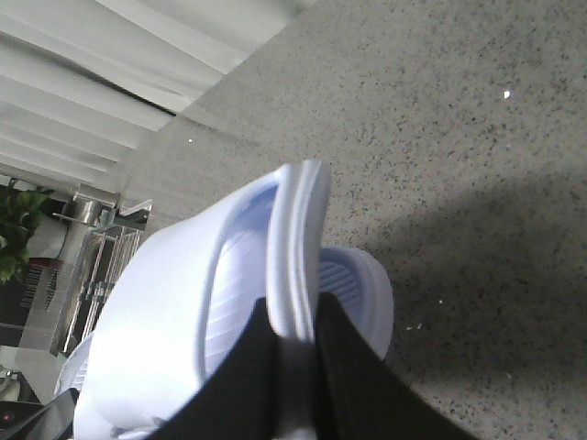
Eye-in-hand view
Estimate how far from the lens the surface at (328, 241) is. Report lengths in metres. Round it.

0.4 metres

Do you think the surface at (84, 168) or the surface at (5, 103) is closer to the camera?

the surface at (5, 103)

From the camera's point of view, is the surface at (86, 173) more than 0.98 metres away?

yes

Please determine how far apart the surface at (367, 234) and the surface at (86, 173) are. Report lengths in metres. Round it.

1.3 metres

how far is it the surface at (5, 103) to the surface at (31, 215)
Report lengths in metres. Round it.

0.7 metres

